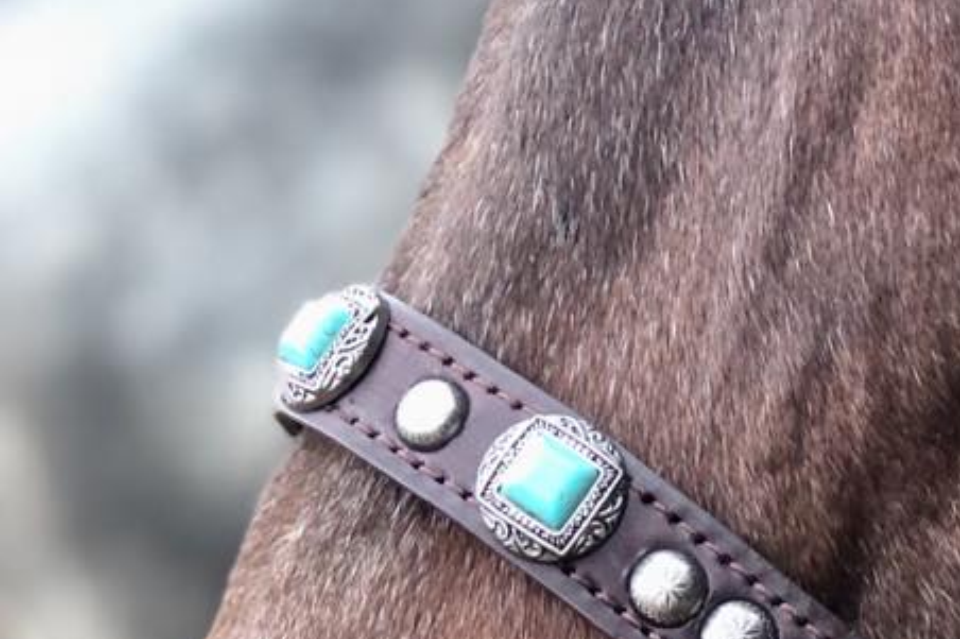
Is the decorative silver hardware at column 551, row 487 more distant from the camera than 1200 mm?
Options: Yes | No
No
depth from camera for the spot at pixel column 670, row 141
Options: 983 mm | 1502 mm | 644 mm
644 mm
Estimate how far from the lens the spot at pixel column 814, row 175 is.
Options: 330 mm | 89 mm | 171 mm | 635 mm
635 mm
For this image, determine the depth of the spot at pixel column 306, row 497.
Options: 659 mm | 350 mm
659 mm
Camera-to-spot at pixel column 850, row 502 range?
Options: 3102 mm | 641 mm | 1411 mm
641 mm
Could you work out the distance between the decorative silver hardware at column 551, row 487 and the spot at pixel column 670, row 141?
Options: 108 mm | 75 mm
75 mm
